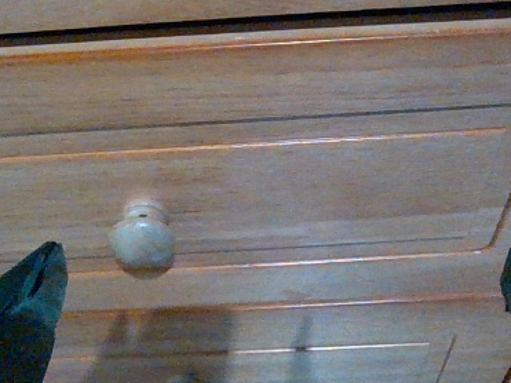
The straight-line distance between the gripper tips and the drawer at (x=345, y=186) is 104 millimeters.
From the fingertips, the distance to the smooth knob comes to 105 millimeters.
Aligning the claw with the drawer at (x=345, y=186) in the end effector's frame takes 32 millimeters to the right and 42 millimeters down.
